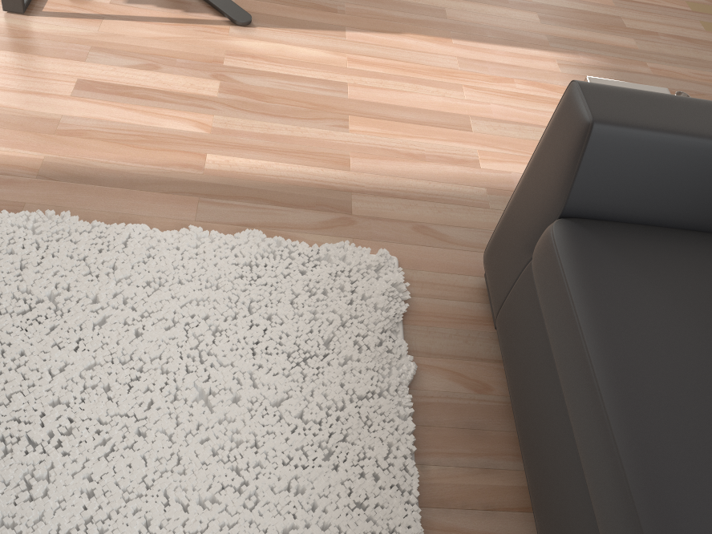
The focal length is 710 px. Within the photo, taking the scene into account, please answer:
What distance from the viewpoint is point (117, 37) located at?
2.22 m

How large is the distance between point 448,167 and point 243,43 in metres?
0.83

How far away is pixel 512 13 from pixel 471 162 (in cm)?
102

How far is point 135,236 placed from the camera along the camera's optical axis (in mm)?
1717

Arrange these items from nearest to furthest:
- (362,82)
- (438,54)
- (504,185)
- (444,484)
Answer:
(444,484), (504,185), (362,82), (438,54)

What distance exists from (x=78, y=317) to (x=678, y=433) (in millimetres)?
1179

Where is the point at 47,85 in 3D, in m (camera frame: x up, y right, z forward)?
(0.53, -0.91, 2.02)

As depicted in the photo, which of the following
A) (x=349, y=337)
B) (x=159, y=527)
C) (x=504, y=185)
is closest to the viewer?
(x=159, y=527)

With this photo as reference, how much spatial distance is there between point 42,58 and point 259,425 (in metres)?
1.36

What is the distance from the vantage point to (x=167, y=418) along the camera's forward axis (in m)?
1.46

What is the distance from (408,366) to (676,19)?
2370 mm

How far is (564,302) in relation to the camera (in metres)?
1.32

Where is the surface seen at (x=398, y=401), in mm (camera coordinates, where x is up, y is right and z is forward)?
(-287, 93, 1587)

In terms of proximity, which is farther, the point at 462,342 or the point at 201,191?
the point at 201,191

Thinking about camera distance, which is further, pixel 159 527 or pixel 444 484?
pixel 444 484

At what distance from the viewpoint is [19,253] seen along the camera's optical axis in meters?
1.62

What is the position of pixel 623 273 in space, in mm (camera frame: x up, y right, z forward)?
(-11, 498, 1332)

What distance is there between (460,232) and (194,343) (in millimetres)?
810

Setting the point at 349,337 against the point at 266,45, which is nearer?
the point at 349,337

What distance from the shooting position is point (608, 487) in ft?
3.72

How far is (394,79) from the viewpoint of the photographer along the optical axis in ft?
7.78

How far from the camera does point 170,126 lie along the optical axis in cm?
201

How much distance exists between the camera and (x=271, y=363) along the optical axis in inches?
62.2
